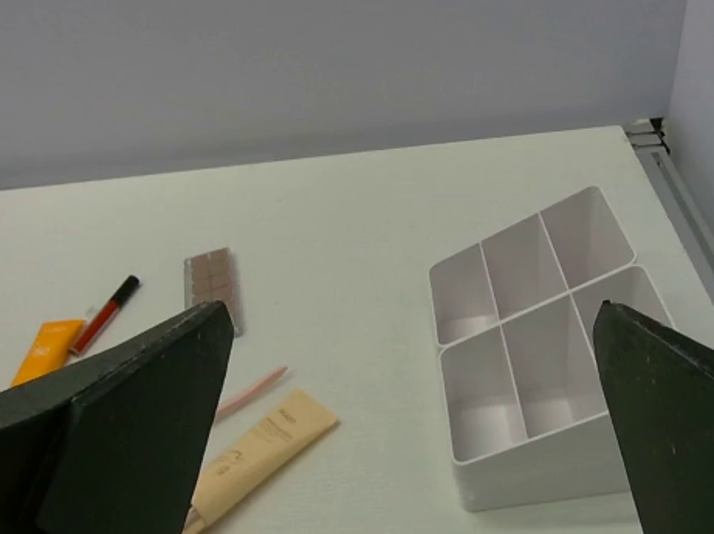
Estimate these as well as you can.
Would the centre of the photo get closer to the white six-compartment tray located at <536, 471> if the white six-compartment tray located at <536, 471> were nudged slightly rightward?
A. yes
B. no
B.

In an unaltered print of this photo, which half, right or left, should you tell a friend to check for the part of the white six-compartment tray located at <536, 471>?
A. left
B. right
B.

